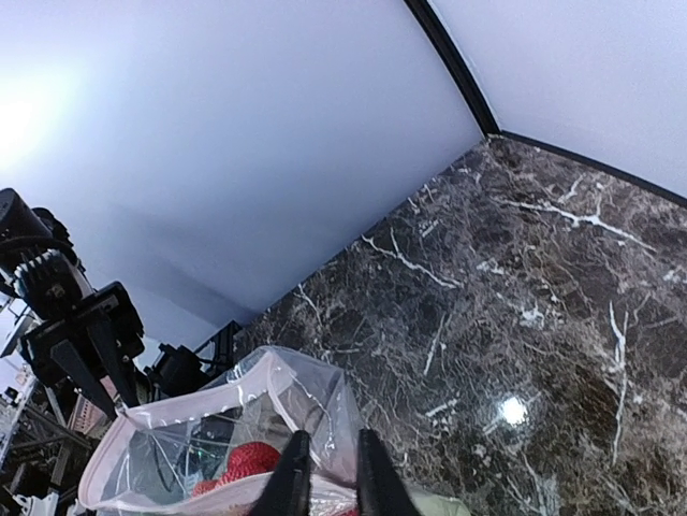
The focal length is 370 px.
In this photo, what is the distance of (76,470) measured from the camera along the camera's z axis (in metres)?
2.382

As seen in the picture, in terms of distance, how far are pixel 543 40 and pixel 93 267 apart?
90.8 cm

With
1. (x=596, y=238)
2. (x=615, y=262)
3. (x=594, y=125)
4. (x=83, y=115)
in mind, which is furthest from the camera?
(x=83, y=115)

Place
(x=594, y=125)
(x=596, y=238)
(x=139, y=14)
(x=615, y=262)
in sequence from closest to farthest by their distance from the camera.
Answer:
(x=615, y=262) → (x=596, y=238) → (x=594, y=125) → (x=139, y=14)

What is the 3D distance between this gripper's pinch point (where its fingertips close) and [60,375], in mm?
253

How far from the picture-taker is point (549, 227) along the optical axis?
0.436 meters

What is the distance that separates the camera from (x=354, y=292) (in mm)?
615

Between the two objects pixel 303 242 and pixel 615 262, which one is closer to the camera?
pixel 615 262

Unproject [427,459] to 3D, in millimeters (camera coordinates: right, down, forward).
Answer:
(97, 207, 334)

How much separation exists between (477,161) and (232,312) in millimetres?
597

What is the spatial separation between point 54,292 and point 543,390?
413mm

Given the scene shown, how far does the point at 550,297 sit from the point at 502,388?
0.396ft

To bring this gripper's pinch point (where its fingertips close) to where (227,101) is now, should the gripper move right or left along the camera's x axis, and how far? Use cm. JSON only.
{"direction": "left", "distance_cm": 19.2}

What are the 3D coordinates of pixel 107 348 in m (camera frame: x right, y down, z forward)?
(-0.159, 0.063, 0.221)

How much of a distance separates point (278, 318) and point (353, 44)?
0.545m

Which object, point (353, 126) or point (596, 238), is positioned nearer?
point (596, 238)

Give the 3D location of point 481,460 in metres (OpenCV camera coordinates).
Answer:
(0.142, 0.193, 0.298)

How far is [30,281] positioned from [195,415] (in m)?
0.128

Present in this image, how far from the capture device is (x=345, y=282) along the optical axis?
65.4 cm

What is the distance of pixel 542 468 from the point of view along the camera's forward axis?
0.255 m

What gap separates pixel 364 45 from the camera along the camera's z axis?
2.013 feet

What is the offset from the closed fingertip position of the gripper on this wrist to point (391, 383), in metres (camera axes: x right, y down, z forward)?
(0.071, 0.102, 0.343)

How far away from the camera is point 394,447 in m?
0.367

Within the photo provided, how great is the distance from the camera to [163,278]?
0.717 m

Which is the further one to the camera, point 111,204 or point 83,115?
point 111,204

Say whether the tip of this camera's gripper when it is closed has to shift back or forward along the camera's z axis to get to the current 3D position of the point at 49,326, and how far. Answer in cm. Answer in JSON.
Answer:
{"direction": "forward", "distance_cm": 12.1}

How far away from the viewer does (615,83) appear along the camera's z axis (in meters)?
0.330
